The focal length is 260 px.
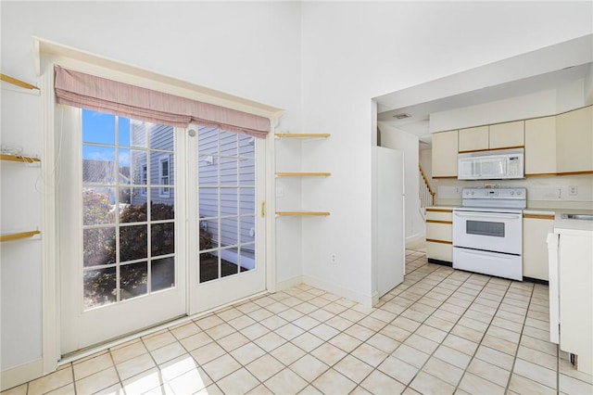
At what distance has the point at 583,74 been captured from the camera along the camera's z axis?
3.08 meters

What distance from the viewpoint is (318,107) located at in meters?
3.33

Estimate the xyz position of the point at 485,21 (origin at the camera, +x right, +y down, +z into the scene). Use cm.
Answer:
(152, -141, 211)

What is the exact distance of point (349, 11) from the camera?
9.75 feet

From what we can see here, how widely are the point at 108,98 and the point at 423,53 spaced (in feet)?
8.96

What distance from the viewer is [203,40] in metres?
2.59

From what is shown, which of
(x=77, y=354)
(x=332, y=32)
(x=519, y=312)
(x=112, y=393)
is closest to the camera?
(x=112, y=393)

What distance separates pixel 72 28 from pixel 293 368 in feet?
9.57

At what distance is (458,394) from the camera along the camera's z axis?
5.26 ft

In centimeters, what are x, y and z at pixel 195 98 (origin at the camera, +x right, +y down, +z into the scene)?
(-97, -95, 253)

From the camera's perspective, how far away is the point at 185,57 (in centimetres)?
247

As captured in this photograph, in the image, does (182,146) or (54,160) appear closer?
(54,160)

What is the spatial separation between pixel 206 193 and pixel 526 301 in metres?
3.69

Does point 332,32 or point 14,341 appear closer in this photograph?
point 14,341

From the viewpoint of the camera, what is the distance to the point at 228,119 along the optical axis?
8.98ft

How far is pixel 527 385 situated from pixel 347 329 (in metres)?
1.23

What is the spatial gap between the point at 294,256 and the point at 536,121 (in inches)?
151

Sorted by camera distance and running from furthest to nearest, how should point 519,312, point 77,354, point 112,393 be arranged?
1. point 519,312
2. point 77,354
3. point 112,393

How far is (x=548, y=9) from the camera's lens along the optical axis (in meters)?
1.86

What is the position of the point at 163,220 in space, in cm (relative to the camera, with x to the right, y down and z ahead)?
(-124, 21, 245)

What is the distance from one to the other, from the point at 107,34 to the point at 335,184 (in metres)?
2.51

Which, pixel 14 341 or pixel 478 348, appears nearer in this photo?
pixel 14 341

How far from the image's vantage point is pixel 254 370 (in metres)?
1.83
